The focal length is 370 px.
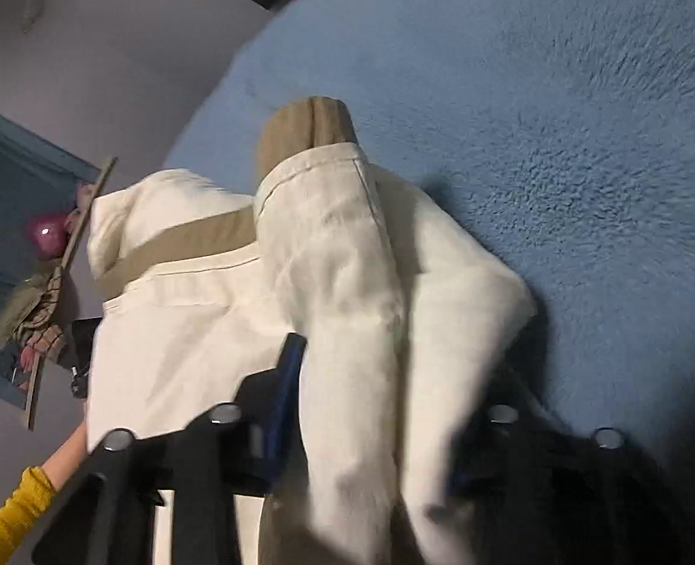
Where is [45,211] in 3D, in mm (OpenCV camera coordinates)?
(-1833, -383, 1644)

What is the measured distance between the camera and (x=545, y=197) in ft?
0.393

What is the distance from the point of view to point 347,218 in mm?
104

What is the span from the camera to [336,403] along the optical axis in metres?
0.087

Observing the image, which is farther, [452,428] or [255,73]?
[255,73]

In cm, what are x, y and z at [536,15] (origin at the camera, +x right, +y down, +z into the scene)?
(10.1, -14.1, 13.9)

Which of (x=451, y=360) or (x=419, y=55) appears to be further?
(x=419, y=55)

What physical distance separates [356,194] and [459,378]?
0.194 feet

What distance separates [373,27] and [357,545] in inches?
14.67

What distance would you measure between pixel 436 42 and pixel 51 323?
1935 mm

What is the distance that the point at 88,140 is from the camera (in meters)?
1.531

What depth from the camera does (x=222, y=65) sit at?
1698 mm

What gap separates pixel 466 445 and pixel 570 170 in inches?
4.02

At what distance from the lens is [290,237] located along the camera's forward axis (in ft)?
0.351

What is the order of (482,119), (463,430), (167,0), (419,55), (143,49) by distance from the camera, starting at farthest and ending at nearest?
(143,49)
(167,0)
(419,55)
(482,119)
(463,430)

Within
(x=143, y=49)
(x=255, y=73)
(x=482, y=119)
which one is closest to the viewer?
(x=482, y=119)

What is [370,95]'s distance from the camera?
0.248m

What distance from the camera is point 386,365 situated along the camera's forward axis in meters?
0.092

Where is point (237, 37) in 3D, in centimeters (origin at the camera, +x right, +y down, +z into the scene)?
(-56.7, -121.3, 149.3)

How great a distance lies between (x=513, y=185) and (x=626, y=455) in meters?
0.109

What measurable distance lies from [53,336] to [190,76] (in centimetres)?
162.2

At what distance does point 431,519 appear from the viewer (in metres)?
0.074

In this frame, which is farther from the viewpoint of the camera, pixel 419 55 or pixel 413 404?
pixel 419 55
